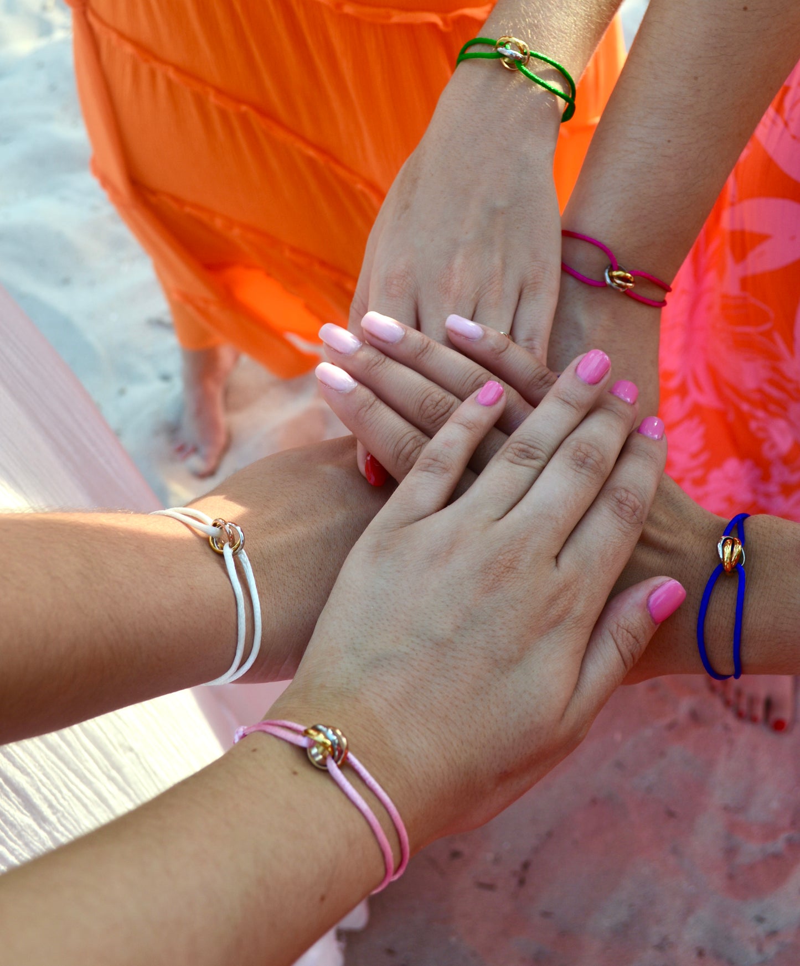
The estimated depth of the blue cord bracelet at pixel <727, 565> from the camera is 43.8 cm.
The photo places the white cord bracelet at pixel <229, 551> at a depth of 42.2 cm.
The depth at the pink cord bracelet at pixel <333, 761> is 34.0 cm.
